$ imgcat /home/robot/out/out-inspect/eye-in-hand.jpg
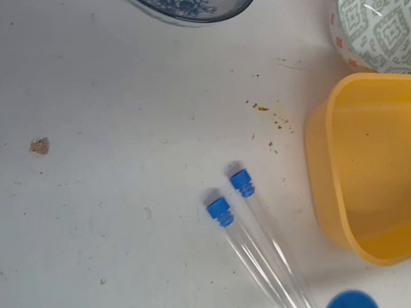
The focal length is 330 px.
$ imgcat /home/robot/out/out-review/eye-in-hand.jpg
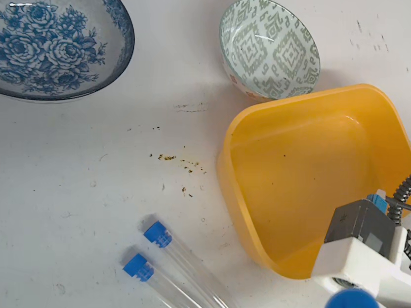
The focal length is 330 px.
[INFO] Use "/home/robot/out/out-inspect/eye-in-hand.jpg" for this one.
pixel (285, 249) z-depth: 309 mm.
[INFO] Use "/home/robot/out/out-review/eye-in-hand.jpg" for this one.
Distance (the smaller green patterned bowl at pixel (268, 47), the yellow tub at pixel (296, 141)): 119 mm.
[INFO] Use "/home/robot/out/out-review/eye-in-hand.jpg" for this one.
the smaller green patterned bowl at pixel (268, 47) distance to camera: 419 mm.
